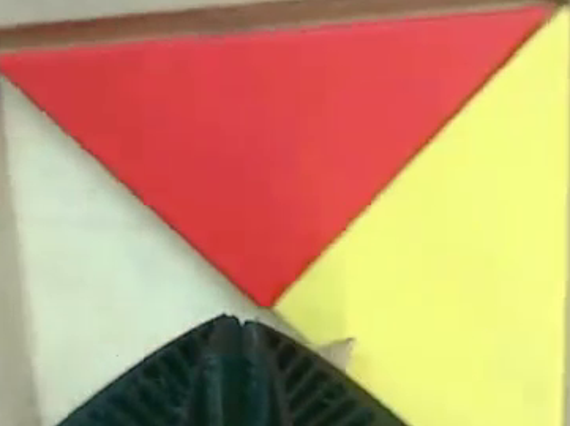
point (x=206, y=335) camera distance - 0.113 m
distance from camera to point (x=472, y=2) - 0.112 m
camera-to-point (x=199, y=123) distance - 0.121 m
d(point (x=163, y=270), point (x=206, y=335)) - 0.024 m
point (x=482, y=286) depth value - 0.116 m
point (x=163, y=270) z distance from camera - 0.133 m
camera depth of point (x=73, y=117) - 0.125 m
